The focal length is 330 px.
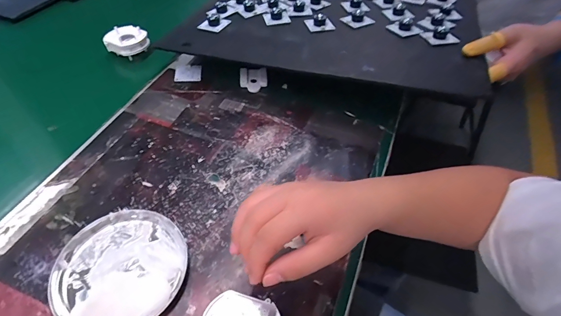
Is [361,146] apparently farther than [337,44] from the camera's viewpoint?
No

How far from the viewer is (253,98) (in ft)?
1.733

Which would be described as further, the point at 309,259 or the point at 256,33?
the point at 256,33

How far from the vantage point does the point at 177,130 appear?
1.555 ft

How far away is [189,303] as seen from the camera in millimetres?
326

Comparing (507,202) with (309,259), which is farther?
(507,202)

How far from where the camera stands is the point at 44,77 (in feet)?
2.523

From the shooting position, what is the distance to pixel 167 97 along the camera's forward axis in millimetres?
519

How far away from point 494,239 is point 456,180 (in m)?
0.062

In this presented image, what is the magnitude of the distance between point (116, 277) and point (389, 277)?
80.9 cm

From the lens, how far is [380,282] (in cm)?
97.3

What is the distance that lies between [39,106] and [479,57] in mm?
910

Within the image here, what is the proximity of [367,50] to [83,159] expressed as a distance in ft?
1.420

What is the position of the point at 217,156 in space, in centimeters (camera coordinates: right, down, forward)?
(-8.5, -0.2, 44.6)

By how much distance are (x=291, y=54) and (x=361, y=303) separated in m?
0.441

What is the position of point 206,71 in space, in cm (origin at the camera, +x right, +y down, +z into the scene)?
(-12.6, -14.7, 56.4)

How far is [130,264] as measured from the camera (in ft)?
1.120

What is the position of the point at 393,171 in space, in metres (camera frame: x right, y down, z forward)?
(0.354, 0.042, 1.044)

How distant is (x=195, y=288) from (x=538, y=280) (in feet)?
0.977

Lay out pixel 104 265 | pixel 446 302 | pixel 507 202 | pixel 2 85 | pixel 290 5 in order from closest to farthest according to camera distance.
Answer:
pixel 507 202 → pixel 104 265 → pixel 290 5 → pixel 2 85 → pixel 446 302

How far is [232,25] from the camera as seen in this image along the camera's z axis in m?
0.586

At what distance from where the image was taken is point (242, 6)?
24.29 inches

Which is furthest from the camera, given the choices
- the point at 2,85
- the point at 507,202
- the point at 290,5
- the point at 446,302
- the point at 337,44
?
the point at 446,302
